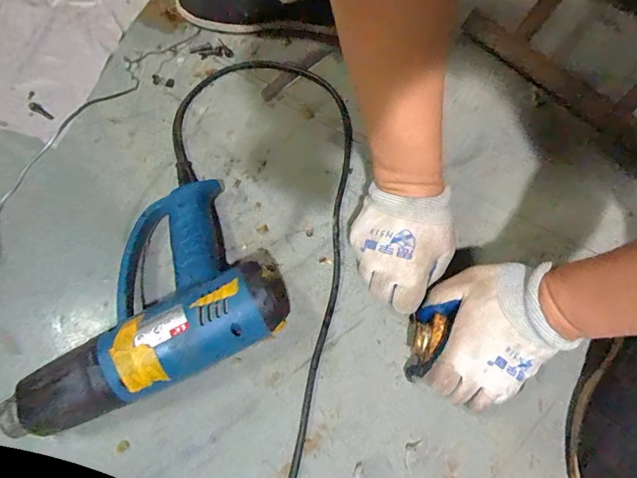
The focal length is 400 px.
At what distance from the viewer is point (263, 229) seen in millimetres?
447

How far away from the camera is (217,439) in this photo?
0.367 m

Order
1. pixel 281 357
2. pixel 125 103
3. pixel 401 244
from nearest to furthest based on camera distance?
1. pixel 401 244
2. pixel 281 357
3. pixel 125 103

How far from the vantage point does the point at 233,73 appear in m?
0.531

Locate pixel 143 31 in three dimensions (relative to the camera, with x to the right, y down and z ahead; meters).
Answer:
(-0.240, -0.285, 0.557)

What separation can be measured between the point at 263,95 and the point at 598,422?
50.0 centimetres

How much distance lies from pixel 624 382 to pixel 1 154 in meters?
0.706

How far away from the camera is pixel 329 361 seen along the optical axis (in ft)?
1.299

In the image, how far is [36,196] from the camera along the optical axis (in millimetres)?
456

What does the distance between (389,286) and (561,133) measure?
33.8 cm

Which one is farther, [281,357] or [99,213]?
[99,213]

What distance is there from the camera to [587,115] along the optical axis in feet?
1.689

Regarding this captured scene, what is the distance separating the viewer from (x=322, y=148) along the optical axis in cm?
48.8

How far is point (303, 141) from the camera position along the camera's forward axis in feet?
1.616

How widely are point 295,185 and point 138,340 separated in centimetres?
23.5

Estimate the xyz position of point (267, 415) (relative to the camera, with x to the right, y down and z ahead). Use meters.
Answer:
(-0.048, 0.165, 0.377)

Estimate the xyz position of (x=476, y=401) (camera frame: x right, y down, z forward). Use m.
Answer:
(0.137, 0.141, 0.348)

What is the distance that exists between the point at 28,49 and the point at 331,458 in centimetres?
62.4

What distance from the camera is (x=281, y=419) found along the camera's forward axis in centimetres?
37.6

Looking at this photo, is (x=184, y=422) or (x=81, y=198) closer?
(x=184, y=422)

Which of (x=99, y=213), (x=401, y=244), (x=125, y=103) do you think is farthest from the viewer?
(x=125, y=103)

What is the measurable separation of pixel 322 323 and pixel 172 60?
0.400 m

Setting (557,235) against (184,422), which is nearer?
(184,422)
